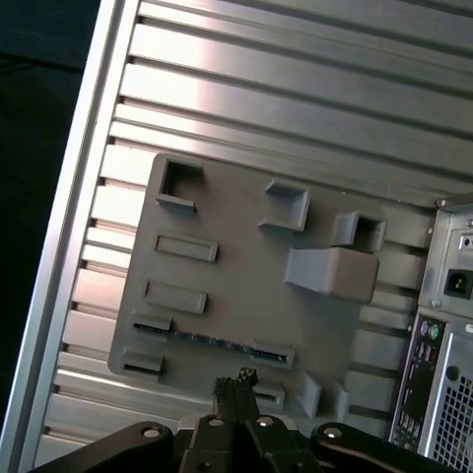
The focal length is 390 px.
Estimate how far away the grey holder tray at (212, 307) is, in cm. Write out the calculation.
Actual size: about 21.5 cm
Edges: (131, 261), (358, 312)
Size in pixels = sqrt((358 - 131)^2 + (312 - 261)^2) = 233 px
Depth = focal length * actual size / size in pixels = 390 * 21.5 / 233 = 36.0 cm
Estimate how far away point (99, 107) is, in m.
0.370
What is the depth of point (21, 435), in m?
0.359
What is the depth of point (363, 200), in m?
0.366
